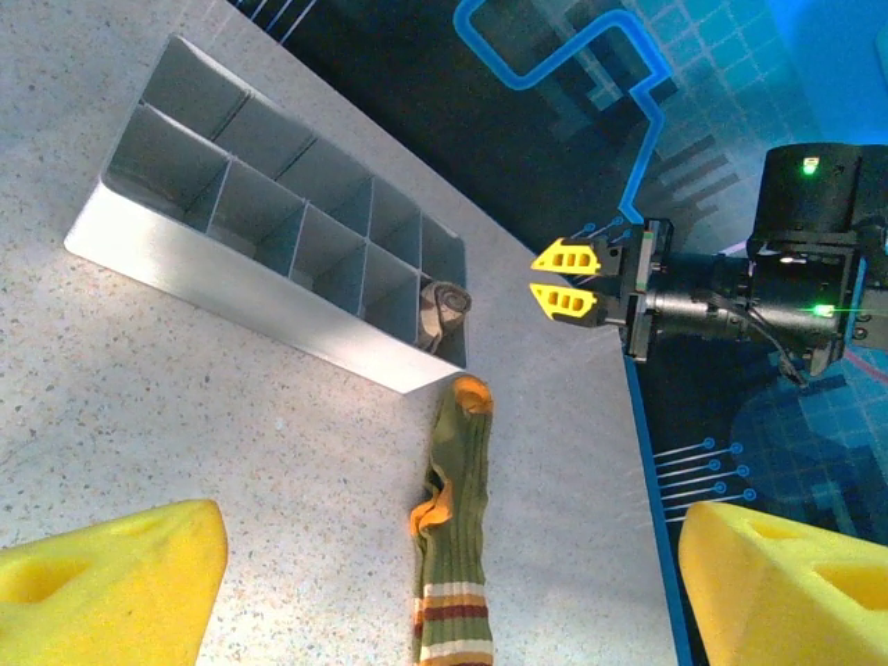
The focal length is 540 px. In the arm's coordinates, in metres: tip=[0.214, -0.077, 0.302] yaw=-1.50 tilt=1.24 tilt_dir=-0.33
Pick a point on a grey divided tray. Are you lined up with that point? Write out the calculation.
Grey divided tray: at (237, 297)
Going straight down, the gripper lands at: (3, 628)
Error right in the picture ~ 0.053 m
Error up in the picture ~ 0.213 m
Picture right, in the arm's axes = (cos(yaw), sin(yaw)) = (cos(-1.50), sin(-1.50)) = (0.071, -0.997)
Picture up, in the arm's axes = (-sin(yaw), cos(yaw)) = (0.997, 0.071)
Move = error right * picture right + error up * picture up = 0.053 * (0.071, -0.997) + 0.213 * (0.997, 0.071) = (0.216, -0.038) m
New position = tip + move = (0.214, -0.077) + (0.216, -0.038) = (0.430, -0.115) m
Length of the move = sqrt(0.216**2 + (-0.038)**2) = 0.219 m
Lined up (within 0.02 m)? 0.219 >= 0.02, so no
